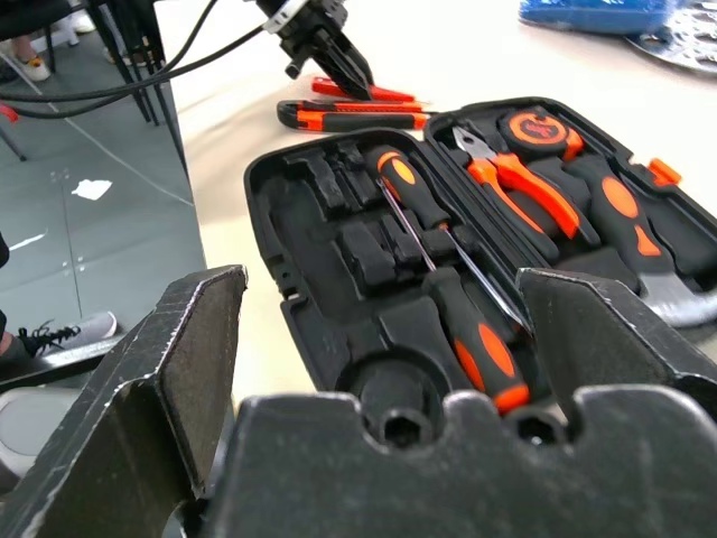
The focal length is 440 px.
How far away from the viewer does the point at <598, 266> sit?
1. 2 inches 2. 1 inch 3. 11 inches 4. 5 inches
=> 3
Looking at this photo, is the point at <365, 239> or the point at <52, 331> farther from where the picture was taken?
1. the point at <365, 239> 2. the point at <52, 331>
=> 2
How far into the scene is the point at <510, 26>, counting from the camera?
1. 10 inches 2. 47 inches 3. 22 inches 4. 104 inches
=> 3
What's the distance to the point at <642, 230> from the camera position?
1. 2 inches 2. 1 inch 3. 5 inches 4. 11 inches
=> 4
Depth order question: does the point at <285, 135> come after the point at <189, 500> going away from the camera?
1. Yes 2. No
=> 1
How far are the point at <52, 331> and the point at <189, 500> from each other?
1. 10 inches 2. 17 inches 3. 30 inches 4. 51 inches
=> 4
